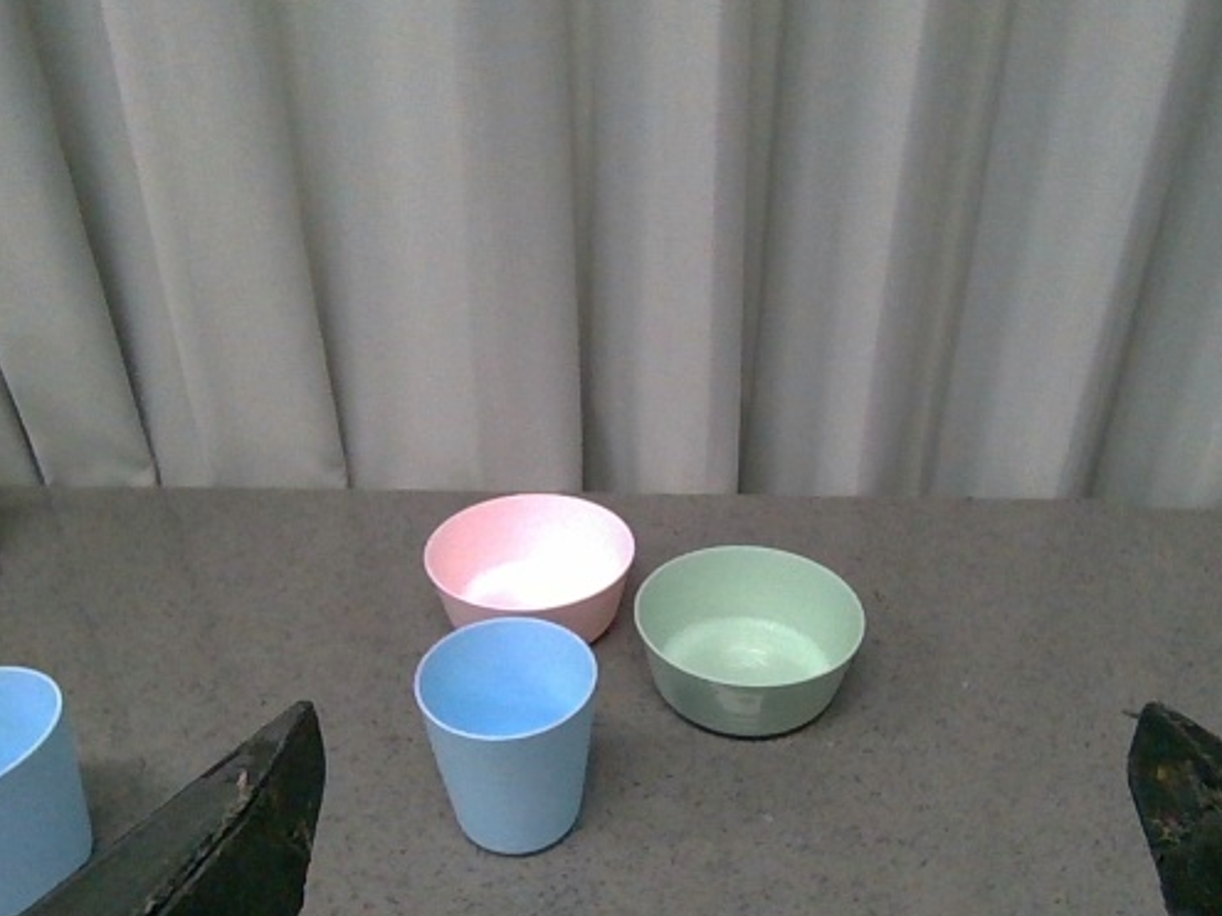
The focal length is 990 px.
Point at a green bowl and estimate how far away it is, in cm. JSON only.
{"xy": [754, 630], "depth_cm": 56.2}
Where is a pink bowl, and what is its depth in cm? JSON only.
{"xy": [544, 556], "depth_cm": 61.7}
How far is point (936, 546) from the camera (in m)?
0.653
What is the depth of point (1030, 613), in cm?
58.5
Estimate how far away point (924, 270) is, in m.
0.656
